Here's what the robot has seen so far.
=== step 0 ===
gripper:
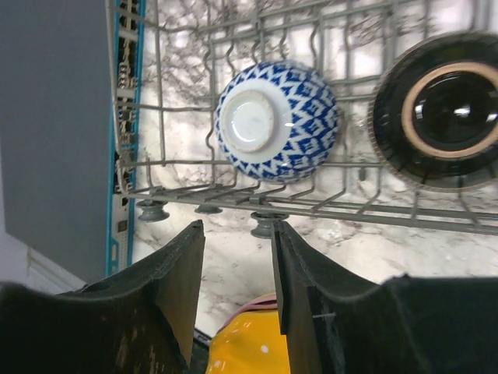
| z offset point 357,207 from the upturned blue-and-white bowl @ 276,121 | 43 mm. |
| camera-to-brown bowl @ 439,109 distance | 177 mm. |
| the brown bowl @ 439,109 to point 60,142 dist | 454 mm. |
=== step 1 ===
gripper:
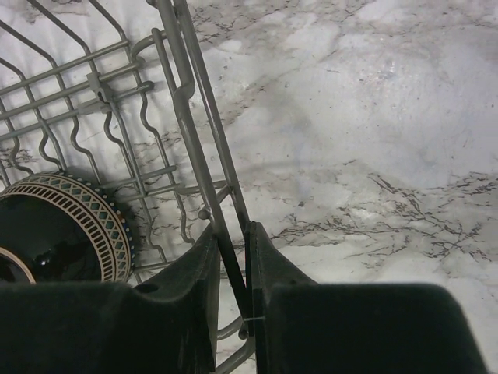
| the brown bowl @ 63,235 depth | 191 mm. |
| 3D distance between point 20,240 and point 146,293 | 161 mm. |
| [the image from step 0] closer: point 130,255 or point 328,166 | Point 328,166. |
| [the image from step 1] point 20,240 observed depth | 181 mm. |
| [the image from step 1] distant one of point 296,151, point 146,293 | Point 296,151. |
